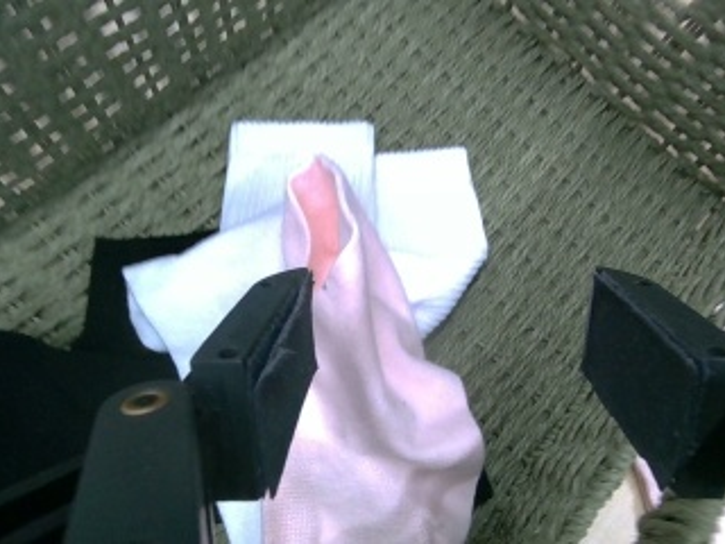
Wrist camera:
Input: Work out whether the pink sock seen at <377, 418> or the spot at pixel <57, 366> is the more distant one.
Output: The spot at pixel <57, 366>, it's more distant.
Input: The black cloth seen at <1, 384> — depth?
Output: 195 mm.
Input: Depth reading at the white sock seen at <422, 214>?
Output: 237 mm.
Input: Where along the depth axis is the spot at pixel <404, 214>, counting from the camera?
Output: It's 236 mm away.
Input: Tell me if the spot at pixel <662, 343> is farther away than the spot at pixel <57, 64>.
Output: no
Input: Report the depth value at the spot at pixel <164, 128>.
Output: Depth: 250 mm.
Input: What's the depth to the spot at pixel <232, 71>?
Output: Looks like 263 mm.
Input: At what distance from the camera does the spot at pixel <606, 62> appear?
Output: Roughly 259 mm from the viewpoint.
